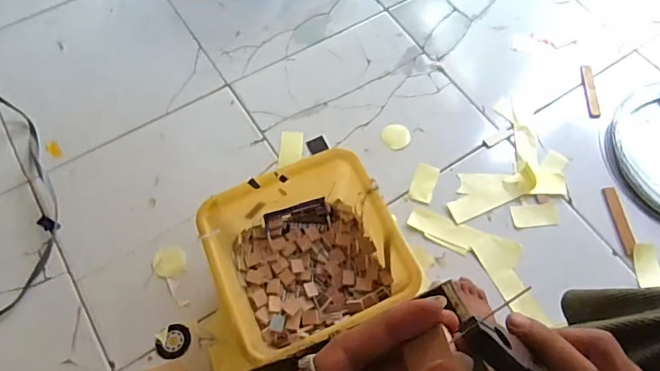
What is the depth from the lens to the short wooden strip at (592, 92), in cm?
101.7
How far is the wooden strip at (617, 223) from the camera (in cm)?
88.8
